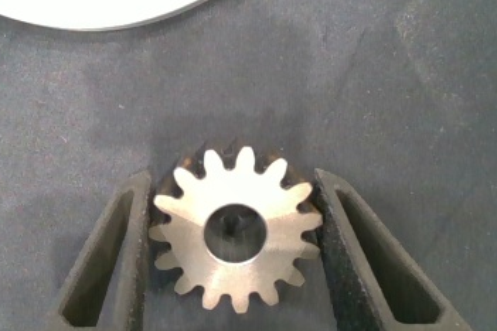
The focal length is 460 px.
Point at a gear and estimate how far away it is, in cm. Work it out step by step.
Position in the image: (232, 229)
Edges: (227, 293), (246, 147)
Size in the image = √((246 − 227)² + (293 − 147)²) = 147 px
Physical size ≈ 3.8 cm
Distance = focal length × physical size ÷ size in the image = 460 × 3.8 ÷ 147 = 11.9 cm
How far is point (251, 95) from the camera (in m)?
0.13
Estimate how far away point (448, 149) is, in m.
0.13
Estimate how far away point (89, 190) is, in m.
0.14
